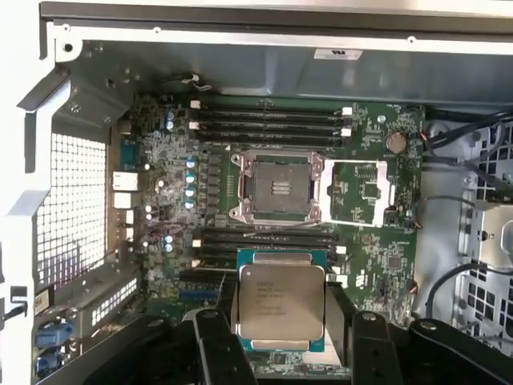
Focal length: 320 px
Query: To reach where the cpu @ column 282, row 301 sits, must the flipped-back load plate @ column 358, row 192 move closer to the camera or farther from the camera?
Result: Closer.
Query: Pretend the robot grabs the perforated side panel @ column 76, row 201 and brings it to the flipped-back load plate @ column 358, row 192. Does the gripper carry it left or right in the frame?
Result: Right.
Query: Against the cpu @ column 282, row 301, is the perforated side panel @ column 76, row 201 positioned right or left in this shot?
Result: Left.
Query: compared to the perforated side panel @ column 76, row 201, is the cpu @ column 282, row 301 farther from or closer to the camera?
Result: Closer.
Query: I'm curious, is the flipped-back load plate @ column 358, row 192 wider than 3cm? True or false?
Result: True.
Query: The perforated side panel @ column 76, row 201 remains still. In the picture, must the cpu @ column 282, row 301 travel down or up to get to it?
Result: Up.
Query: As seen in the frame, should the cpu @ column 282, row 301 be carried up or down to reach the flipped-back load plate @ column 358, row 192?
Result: Up.
